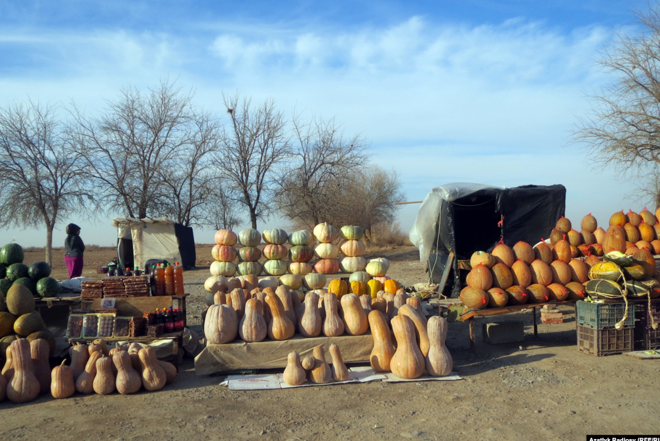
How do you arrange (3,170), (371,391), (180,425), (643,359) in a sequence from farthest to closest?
1. (3,170)
2. (643,359)
3. (371,391)
4. (180,425)

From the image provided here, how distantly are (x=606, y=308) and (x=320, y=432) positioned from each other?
447 cm

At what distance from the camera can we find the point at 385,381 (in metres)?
5.58

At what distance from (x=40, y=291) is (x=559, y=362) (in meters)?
7.32

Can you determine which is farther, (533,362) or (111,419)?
(533,362)

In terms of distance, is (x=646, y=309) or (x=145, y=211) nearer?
(x=646, y=309)

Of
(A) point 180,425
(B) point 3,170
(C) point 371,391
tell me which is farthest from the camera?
(B) point 3,170

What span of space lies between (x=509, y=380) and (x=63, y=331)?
675 cm

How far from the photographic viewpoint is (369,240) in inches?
1236

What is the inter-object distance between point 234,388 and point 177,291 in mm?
2236

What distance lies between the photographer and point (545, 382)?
5535 mm

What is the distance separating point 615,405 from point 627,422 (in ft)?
1.49

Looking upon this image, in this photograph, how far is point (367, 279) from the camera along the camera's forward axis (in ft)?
33.6

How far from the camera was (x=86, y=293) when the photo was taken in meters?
6.76

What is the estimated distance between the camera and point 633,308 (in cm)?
653

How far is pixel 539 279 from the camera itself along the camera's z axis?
7364mm

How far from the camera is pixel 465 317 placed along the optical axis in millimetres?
6907

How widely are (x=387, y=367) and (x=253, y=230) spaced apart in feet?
18.8

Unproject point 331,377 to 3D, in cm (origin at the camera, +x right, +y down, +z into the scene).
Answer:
(2, 183, 562)

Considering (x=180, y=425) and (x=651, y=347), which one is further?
(x=651, y=347)

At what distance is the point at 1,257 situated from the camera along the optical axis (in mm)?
7421

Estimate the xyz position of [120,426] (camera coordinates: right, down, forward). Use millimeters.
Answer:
(-1919, 1889, 4436)

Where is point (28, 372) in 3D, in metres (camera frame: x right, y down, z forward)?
(-3.24, 1.63, 5.19)
